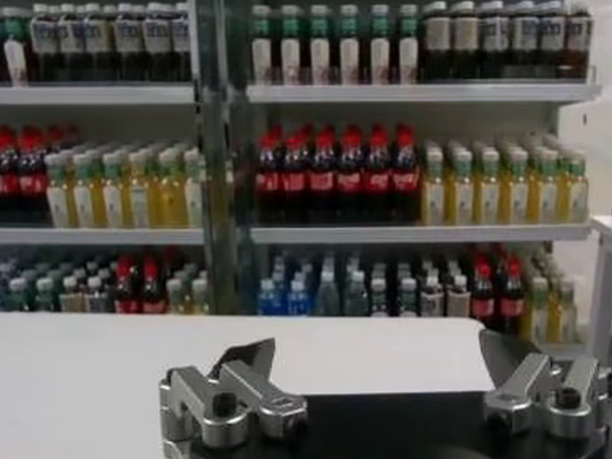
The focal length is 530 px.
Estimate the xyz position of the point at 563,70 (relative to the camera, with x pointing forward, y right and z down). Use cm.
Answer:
(125.0, 64.7, -39.9)

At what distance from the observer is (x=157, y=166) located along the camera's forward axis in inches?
57.16

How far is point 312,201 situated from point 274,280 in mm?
247

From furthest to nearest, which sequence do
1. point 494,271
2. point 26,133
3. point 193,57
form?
point 26,133, point 494,271, point 193,57

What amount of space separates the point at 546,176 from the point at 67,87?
121.1 centimetres

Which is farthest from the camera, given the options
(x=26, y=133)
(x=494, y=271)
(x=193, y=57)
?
(x=26, y=133)

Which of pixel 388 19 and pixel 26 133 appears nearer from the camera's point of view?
pixel 388 19

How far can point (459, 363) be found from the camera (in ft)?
1.778

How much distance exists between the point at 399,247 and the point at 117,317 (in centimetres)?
102.5

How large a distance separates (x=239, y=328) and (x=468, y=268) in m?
0.950

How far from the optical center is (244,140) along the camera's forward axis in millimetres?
1357

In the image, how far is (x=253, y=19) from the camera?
1.324 meters

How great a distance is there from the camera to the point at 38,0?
164.3cm

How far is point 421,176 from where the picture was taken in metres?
1.350

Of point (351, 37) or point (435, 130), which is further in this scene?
point (435, 130)

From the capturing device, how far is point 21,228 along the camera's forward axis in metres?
1.459

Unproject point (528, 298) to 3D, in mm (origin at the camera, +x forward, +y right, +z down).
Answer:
(1326, 590, 182)

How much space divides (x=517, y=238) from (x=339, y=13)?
72.3 centimetres

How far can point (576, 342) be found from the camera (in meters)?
1.343

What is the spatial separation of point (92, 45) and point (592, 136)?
1.446m

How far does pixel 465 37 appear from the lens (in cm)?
125.5

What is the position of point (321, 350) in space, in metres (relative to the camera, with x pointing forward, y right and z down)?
(0.585, 0.019, 0.135)

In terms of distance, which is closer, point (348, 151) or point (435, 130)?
point (348, 151)
